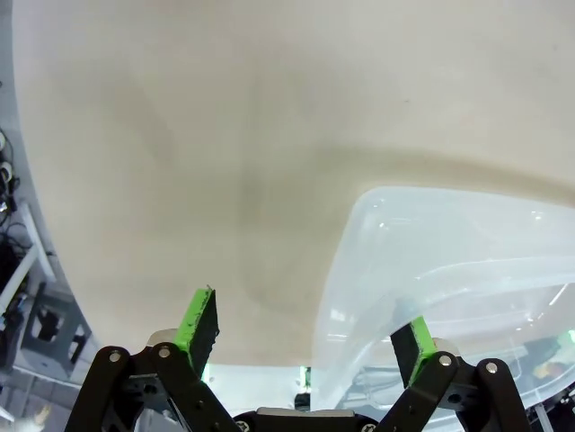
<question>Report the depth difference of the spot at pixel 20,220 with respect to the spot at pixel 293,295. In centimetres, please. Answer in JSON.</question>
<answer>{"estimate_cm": 91.7}</answer>
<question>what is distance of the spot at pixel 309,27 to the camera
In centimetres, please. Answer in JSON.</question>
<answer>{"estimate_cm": 13.6}</answer>
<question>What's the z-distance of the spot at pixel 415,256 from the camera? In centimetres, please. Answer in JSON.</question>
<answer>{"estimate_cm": 21.2}</answer>
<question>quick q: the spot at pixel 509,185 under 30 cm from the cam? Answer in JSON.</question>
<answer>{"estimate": true}</answer>
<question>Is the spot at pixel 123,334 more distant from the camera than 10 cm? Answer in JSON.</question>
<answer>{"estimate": true}</answer>
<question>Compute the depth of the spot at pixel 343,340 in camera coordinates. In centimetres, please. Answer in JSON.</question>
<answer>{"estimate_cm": 27.6}</answer>
